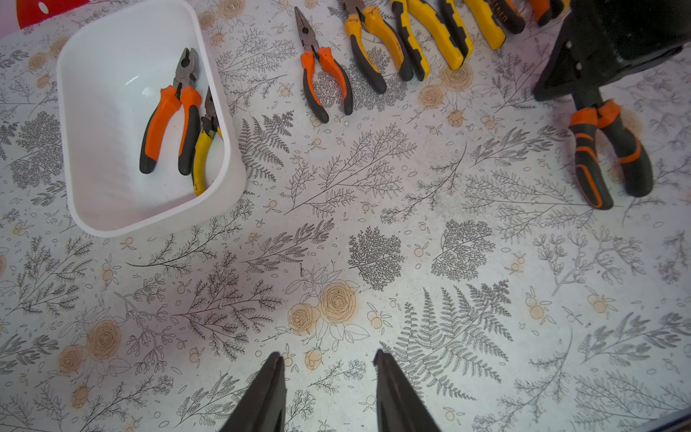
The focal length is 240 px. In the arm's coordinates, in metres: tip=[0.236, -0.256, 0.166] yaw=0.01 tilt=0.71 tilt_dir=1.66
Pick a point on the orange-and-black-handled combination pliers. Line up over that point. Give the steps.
Orange-and-black-handled combination pliers: at (178, 95)
Where the gripper would land: (347, 316)
Offset right in the picture ≈ -0.204 m
Offset up in the picture ≈ 0.242 m
Picture right, in the arm's axes = (cos(yaw), sin(yaw)) = (cos(0.01), sin(0.01)) = (1.000, 0.010)
Picture up, in the arm's axes = (-sin(yaw), cos(yaw)) = (-0.010, 1.000)
Move = offset right * picture right + offset up * picture up = -0.204 * (1.000, 0.010) + 0.242 * (-0.010, 1.000) = (-0.206, 0.240) m
Target = tip + move = (0.236, -0.256) + (-0.206, 0.240) = (0.030, -0.016) m
Length of the move = sqrt((-0.206)^2 + 0.240^2) = 0.316 m
Already lined up (within 0.02 m)? 0.316 >= 0.02, so no
